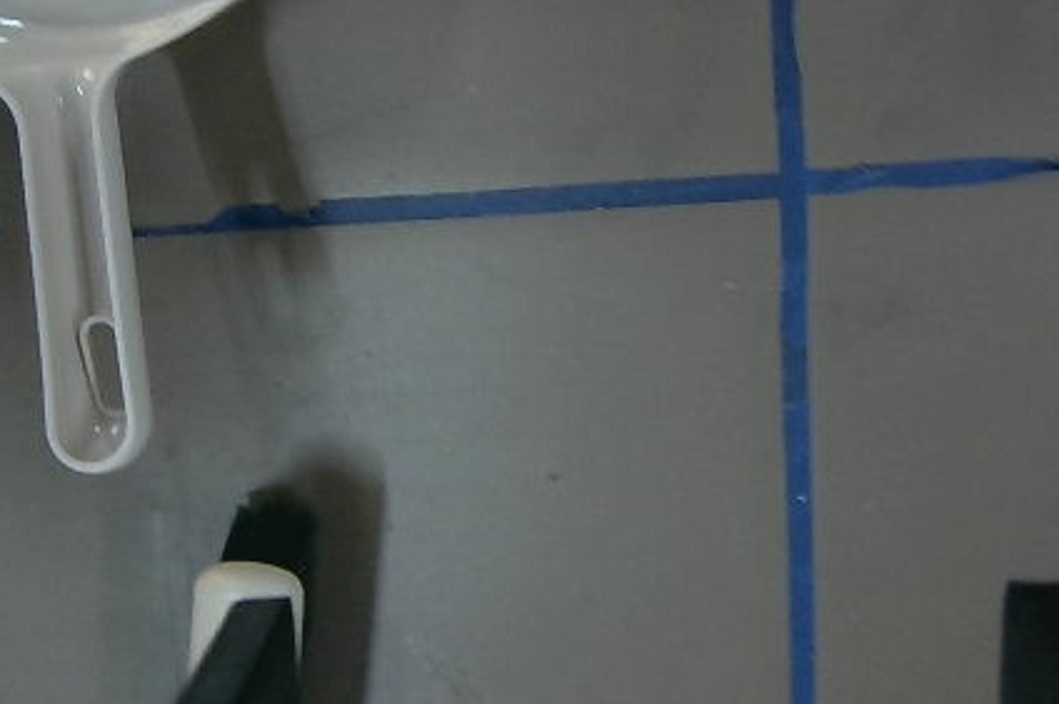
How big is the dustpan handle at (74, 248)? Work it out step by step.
True size ≈ 12.8 cm
Edge pixels: (56, 73), (97, 471)
Size in the image = √((97 − 56)² + (471 − 73)²) = 400 px
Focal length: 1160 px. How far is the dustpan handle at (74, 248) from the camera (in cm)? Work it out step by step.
Distance from the camera = focal length × true size / size in the image = 1160 × 12.8 / 400 = 37.1 cm
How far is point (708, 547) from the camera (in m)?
0.454
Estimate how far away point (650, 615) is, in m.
0.461
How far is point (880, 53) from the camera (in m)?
0.418
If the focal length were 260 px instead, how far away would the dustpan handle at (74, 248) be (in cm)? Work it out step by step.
Distance from the camera = focal length × true size / size in the image = 260 × 12.8 / 400 = 8.3 cm
